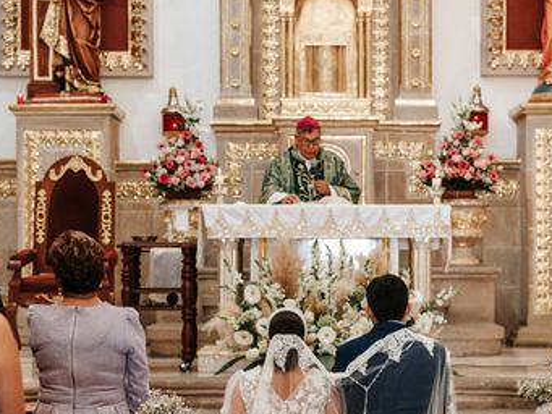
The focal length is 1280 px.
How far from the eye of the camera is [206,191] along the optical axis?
1129cm

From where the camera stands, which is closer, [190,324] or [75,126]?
[190,324]

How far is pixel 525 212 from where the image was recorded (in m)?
11.9

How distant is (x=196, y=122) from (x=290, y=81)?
1.28 meters

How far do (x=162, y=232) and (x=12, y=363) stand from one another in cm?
921

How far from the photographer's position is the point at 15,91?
12.6m

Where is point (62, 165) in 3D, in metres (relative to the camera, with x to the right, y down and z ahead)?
(-1.91, -0.37, 11.52)

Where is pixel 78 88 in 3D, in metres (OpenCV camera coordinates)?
(-1.83, -1.10, 11.98)

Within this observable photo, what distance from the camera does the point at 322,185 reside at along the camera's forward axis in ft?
32.2

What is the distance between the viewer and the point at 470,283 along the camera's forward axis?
1105 centimetres

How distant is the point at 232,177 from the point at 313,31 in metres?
1.63

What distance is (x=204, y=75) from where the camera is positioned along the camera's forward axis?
12.6m

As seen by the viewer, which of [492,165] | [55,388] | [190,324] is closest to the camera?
[55,388]

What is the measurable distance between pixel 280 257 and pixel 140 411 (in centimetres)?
260

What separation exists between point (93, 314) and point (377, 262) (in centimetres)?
350

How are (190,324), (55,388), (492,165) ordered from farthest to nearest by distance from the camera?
1. (492,165)
2. (190,324)
3. (55,388)

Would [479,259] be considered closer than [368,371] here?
No

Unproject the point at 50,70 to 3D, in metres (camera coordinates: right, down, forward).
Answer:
(-2.08, -1.26, 12.01)

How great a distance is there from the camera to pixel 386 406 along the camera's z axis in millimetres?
5295

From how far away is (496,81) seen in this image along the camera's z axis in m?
12.5

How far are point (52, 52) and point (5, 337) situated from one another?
30.7 feet

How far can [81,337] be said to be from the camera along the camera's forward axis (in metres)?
4.69

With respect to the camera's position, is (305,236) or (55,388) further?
(305,236)
